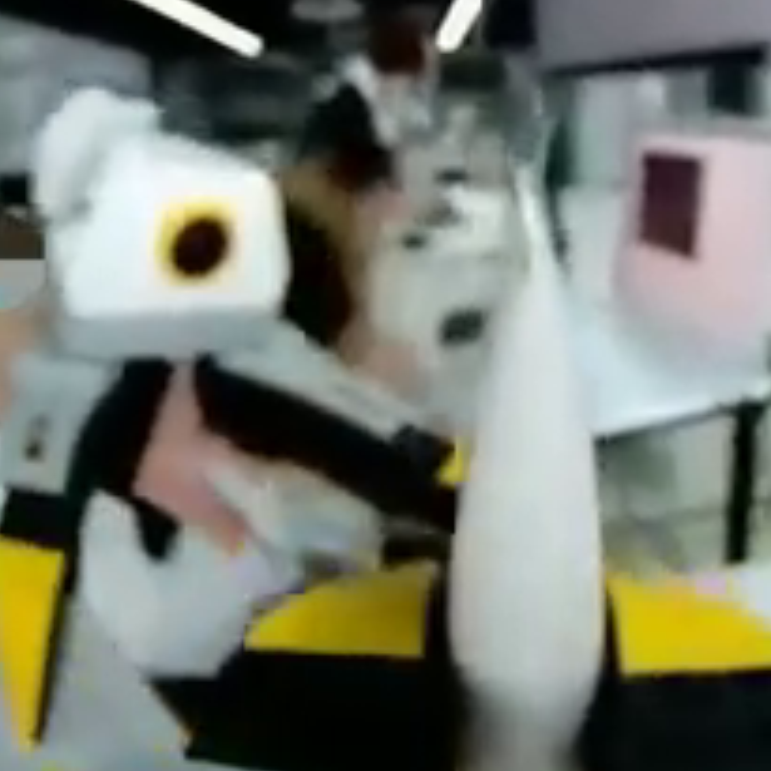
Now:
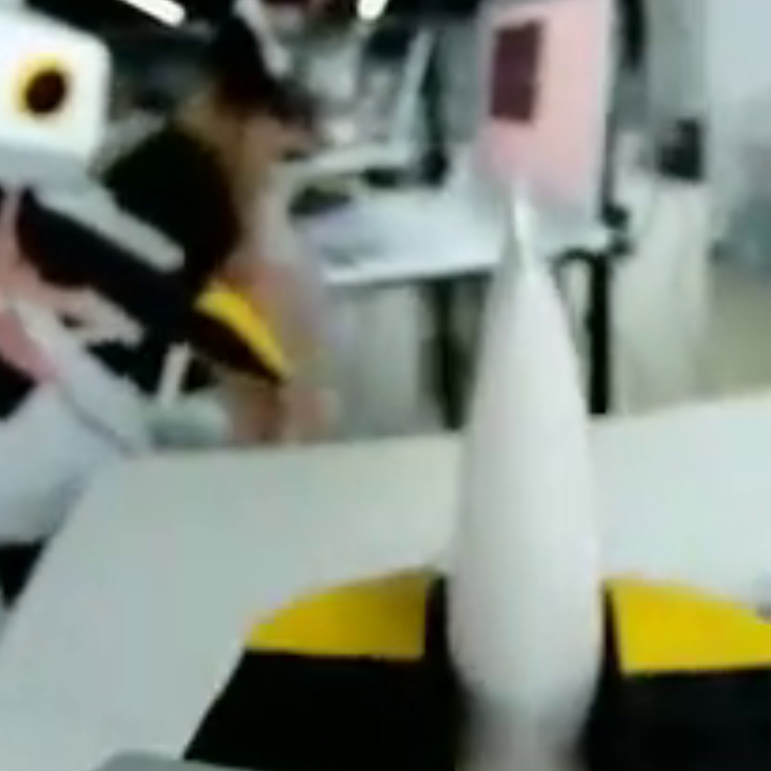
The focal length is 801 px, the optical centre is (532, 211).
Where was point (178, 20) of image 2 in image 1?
[257, 51]
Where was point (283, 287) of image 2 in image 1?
[399, 363]
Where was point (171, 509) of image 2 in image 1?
hidden
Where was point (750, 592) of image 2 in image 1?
out of view
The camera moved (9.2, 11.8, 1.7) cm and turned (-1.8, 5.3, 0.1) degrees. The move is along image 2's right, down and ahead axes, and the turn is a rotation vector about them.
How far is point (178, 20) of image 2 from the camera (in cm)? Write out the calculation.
In image 1: (257, 51)
Lens distortion: too large to triangulate
Depth ≈ 483.7 cm
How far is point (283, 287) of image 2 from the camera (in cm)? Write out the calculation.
In image 1: (399, 363)
Lens distortion: too large to triangulate
Depth ≈ 171.6 cm
